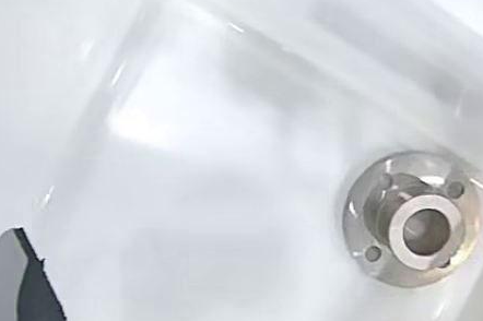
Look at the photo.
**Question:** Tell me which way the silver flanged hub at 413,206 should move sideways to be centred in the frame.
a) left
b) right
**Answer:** a

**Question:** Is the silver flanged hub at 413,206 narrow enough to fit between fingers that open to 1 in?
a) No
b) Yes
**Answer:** a

